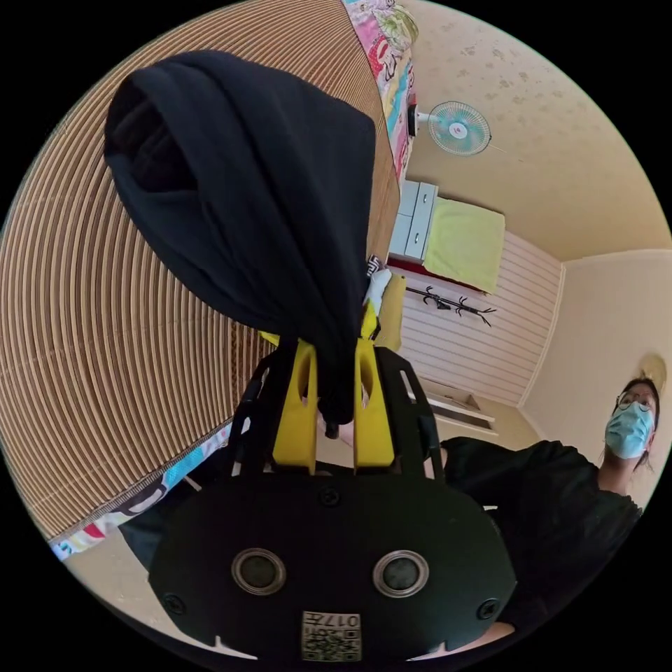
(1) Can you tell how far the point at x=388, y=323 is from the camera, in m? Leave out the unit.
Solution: 0.884
